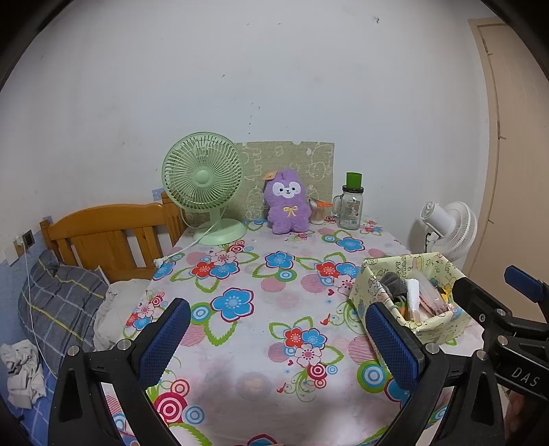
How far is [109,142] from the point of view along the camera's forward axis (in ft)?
1.866

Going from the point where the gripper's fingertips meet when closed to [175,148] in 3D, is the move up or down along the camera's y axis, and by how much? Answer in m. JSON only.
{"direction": "up", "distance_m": 0.259}

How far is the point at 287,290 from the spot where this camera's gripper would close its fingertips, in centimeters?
30.2

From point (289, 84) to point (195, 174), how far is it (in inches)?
18.20

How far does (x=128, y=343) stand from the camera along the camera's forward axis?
63 mm

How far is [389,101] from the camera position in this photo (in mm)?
624

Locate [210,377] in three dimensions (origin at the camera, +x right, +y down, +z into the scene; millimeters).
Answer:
(-95, 197, 246)

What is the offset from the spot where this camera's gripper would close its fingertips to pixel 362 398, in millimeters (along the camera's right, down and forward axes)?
(114, 177, 76)

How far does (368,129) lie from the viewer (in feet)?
2.219

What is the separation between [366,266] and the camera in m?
0.314

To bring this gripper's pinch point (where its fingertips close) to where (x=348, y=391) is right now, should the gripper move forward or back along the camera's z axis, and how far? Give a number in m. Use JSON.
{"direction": "forward", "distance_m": 0.089}

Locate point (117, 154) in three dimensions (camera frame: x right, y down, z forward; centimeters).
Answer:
(-62.1, -33.4, 59.7)

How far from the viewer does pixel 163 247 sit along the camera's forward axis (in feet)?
2.570

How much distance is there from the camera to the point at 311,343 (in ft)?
0.996

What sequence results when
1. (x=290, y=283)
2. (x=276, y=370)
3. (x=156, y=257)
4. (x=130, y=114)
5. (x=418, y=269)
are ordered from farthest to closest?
(x=156, y=257)
(x=130, y=114)
(x=290, y=283)
(x=418, y=269)
(x=276, y=370)

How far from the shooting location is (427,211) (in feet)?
2.337

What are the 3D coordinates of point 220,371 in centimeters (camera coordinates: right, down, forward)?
(-8.2, 19.1, 25.7)

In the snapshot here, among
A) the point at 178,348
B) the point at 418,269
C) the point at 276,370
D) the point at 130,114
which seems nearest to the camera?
the point at 276,370

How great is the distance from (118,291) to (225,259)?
0.419m

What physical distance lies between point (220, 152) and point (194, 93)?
0.338 m

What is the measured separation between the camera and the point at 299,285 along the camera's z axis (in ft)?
1.437

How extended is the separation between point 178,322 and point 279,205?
0.581 meters

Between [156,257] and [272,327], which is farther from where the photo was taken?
[156,257]

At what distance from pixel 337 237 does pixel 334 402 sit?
49.8 cm

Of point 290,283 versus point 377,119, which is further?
point 377,119

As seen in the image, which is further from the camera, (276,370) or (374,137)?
(374,137)

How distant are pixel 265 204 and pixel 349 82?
581 millimetres
